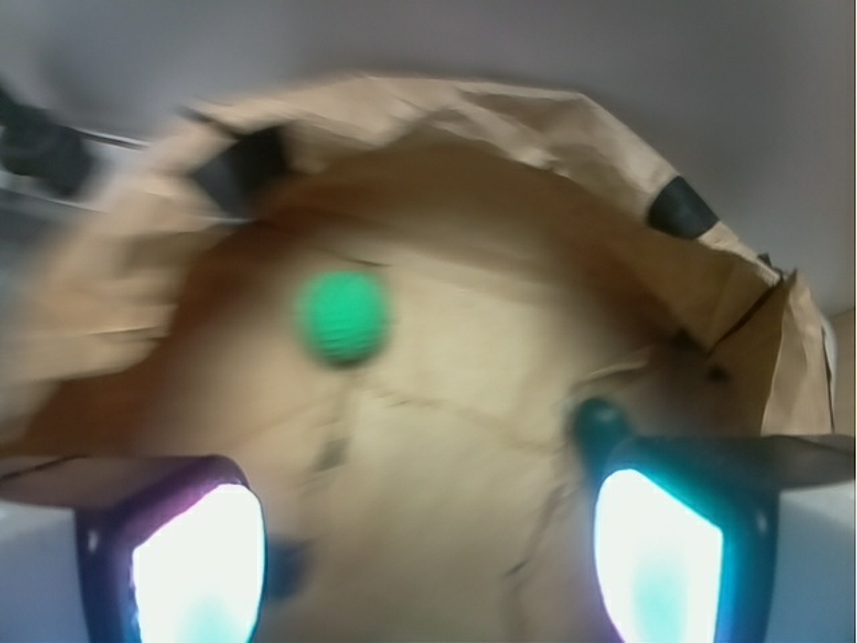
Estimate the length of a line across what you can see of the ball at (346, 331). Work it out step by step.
Actual size ≈ 4.4 cm
Edges: (334, 271), (354, 365)
Size in the image = √((354 − 334)² + (365 − 271)²) = 96 px
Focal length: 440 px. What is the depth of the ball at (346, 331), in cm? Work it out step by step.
Distance = focal length × actual size / size in the image = 440 × 4.4 / 96 = 20.2 cm
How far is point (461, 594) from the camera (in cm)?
19.3
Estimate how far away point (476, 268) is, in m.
0.227
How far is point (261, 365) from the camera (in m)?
0.215
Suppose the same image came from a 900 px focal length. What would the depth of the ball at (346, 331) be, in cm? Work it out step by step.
Distance = focal length × actual size / size in the image = 900 × 4.4 / 96 = 41.3 cm
